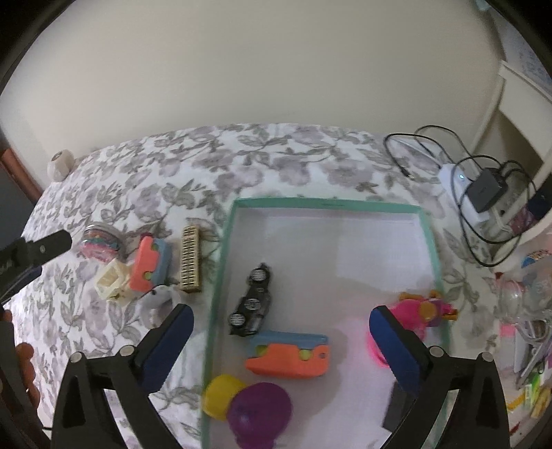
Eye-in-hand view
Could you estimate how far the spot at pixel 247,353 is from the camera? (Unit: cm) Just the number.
18.4
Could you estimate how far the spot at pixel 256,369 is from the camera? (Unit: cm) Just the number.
15.8
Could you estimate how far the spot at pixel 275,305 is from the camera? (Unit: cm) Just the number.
20.7
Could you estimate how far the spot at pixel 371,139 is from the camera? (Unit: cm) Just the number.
33.7
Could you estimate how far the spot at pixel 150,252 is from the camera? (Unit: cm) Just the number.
22.0
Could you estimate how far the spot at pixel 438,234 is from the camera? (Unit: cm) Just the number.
23.6
